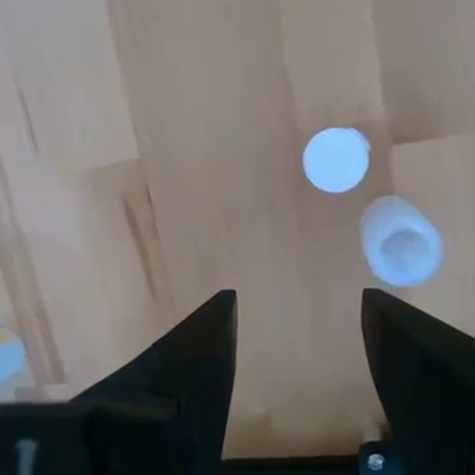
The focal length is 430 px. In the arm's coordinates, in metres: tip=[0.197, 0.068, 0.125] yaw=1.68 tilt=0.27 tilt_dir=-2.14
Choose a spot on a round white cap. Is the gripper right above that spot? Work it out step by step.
Round white cap: at (337, 151)
Going straight down, the gripper lands at: (337, 222)
Error right in the picture ≈ 0.002 m
Error up in the picture ≈ 0.039 m
Picture right, in the arm's axes = (cos(yaw), sin(yaw)) = (cos(1.68), sin(1.68)) = (-0.109, 0.994)
Picture up, in the arm's axes = (-sin(yaw), cos(yaw)) = (-0.994, -0.109)
Move = error right * picture right + error up * picture up = 0.002 * (-0.109, 0.994) + 0.039 * (-0.994, -0.109) = (-0.039, -0.002) m
Target = tip + move = (0.197, 0.068) + (-0.039, -0.002) = (0.158, 0.066) m
Distance to move = sqrt((-0.039)^2 + (-0.002)^2) = 0.039 m
Lined up (within 0.02 m)? 0.039 >= 0.02, so no
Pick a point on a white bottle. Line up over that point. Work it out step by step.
White bottle: at (401, 238)
Going straight down, the gripper lands at: (337, 222)
Error right in the picture ≈ 0.030 m
Error up in the picture ≈ 0.005 m, after correcting for the viewing angle (in raw pixels, the point is below the landing spot)
Picture right, in the arm's axes = (cos(yaw), sin(yaw)) = (cos(1.68), sin(1.68)) = (-0.109, 0.994)
Picture up, in the arm's axes = (-sin(yaw), cos(yaw)) = (-0.994, -0.109)
Move = error right * picture right + error up * picture up = 0.030 * (-0.109, 0.994) + 0.005 * (-0.994, -0.109) = (-0.008, 0.029) m
Target = tip + move = (0.197, 0.068) + (-0.008, 0.029) = (0.189, 0.097) m
Distance to move = sqrt((-0.008)^2 + 0.029^2) = 0.030 m
Lined up before the move (within 0.02 m)? 0.030 >= 0.02, so no
